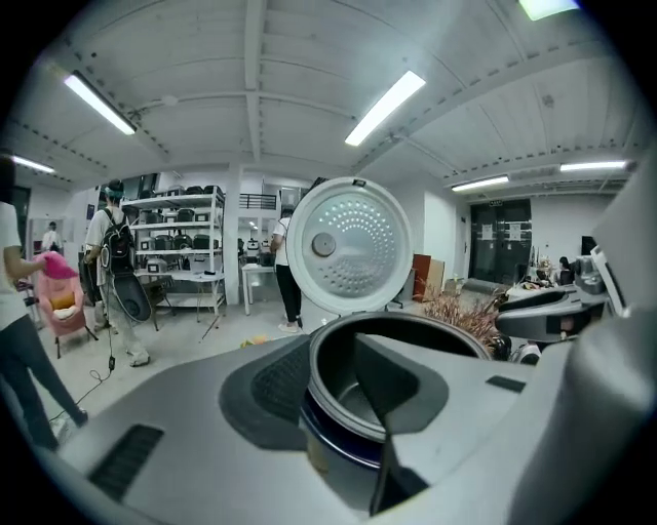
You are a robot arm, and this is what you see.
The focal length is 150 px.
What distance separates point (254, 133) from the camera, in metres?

1.695 m.

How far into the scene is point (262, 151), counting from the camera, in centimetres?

239.2 cm.

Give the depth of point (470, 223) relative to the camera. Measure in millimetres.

3788 mm.

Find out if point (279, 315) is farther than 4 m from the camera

No.

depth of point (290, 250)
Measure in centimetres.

25.0 cm.

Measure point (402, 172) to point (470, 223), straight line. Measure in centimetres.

288.9 cm.

